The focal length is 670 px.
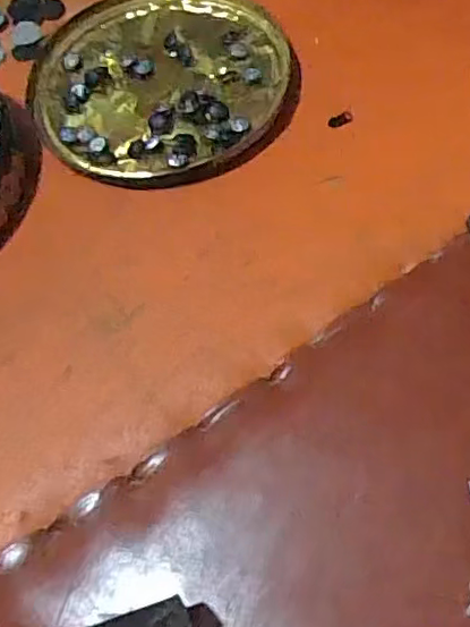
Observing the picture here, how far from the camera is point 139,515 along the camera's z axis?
19.36 inches

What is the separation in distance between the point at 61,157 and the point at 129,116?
0.078 m

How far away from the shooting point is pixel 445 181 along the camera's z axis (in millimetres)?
585

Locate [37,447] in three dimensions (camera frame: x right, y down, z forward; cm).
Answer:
(-14.2, 9.4, 51.3)

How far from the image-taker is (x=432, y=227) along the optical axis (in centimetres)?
56.9

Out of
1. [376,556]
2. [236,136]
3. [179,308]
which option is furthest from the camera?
[236,136]

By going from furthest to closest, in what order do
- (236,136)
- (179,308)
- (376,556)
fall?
(236,136)
(179,308)
(376,556)

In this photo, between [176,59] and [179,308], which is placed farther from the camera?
[176,59]

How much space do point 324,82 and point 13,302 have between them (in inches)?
13.88

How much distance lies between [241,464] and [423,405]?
0.140 metres

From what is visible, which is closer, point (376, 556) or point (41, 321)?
point (376, 556)

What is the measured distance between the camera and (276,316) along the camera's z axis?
54.5 centimetres

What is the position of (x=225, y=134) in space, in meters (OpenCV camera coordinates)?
(-0.009, -0.168, 0.612)

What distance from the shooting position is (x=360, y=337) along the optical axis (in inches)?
20.99

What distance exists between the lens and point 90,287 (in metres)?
0.569

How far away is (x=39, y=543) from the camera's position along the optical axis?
49.1 centimetres

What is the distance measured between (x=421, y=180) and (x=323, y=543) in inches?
12.40

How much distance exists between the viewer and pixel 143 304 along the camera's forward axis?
0.555m

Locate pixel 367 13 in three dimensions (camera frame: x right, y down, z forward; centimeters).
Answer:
(14.0, -31.7, 66.6)

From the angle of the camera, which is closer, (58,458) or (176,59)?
(58,458)

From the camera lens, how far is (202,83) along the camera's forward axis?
64.7 cm

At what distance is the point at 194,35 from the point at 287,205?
0.235 meters

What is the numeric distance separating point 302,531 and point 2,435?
0.228m
